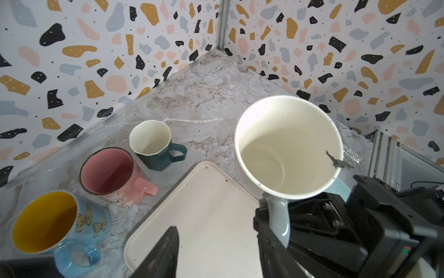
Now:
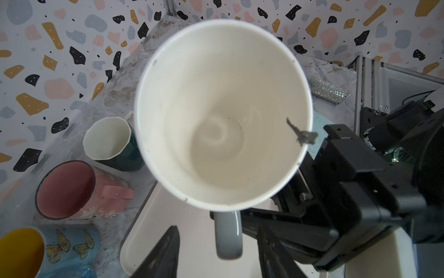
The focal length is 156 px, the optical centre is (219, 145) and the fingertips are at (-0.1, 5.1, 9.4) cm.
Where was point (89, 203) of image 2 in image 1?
[122, 188]
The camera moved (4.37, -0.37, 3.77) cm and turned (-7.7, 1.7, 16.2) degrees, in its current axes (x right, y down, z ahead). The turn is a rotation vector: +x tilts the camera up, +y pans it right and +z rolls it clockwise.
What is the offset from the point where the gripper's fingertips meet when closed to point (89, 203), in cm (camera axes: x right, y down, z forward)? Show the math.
Same point in image 1: (122, 188)
Lens distortion: small
Without the rotation = (122, 188) rotated by (7.7, -1.7, -16.2) degrees = (132, 192)
Shift in x = 132 - 89 = 43 px
Pixels from centre = 132 - 219 = -87 px
Depth = (focal length · move right - pixels from centre · move ahead) / shift = (156 · 4.37 - (-87) · 3.77) / 43 = (681.72 - (-327.99)) / 43 = 1009.71 / 43 = 23.5 cm
Right of the camera ≈ -19.6 cm
Down from the camera ≈ 8.0 cm
Offset = (right, down, depth) - fingertips = (-19.6, 8.0, 23.5) - (-0.1, 5.1, 9.4) = (-19.5, 2.9, 14.1) cm
Between the fingers? no
